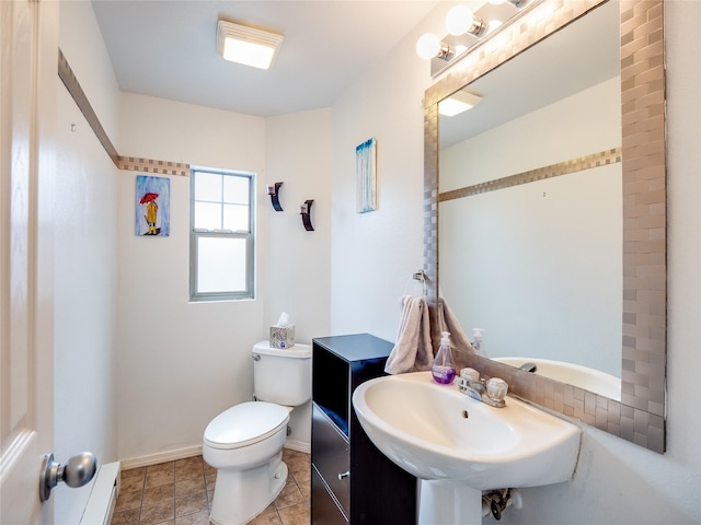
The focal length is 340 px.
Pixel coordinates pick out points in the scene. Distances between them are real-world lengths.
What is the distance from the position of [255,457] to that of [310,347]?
764 millimetres

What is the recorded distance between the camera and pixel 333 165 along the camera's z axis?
2326 millimetres

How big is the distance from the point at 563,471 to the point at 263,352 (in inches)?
71.9

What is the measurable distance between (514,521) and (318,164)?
7.04 feet

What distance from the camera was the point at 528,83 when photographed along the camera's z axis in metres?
1.07

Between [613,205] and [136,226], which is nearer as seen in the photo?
[613,205]

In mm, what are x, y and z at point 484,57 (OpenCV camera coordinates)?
(476, -729, 1195)

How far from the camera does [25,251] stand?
1.78 ft

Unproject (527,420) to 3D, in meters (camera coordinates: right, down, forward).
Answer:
(0.48, 0.43, 0.92)

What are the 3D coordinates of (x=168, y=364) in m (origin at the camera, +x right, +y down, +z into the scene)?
(-1.24, 0.70, 2.29)

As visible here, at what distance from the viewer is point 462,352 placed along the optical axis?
129 centimetres

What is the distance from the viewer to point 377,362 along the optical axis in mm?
1411

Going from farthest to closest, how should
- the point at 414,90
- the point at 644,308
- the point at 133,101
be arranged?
the point at 133,101
the point at 414,90
the point at 644,308

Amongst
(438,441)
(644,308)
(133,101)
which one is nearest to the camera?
(644,308)

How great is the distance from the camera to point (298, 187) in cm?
245

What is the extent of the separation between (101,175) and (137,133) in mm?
663

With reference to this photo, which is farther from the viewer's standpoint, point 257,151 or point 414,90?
point 257,151

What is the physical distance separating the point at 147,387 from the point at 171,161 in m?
1.54

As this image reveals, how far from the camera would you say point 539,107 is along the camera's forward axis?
3.35ft

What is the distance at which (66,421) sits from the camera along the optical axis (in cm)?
116

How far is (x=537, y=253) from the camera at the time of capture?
3.38 ft

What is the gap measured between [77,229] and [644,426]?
6.17 ft

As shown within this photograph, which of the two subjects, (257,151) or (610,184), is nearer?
(610,184)
